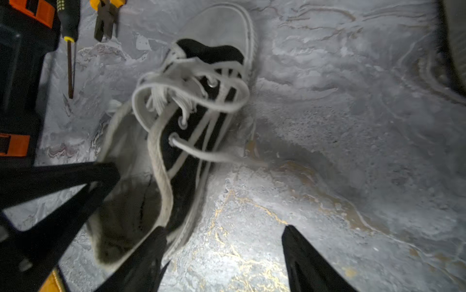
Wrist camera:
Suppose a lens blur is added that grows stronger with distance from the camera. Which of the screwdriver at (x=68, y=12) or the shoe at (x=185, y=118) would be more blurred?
the screwdriver
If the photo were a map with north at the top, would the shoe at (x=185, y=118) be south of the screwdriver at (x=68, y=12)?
yes
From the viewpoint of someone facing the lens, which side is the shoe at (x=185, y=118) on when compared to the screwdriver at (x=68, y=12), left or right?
left
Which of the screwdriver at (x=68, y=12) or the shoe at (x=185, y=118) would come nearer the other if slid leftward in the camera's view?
the shoe
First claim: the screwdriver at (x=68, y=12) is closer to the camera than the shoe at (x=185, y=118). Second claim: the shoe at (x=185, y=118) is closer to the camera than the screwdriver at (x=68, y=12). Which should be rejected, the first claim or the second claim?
the first claim
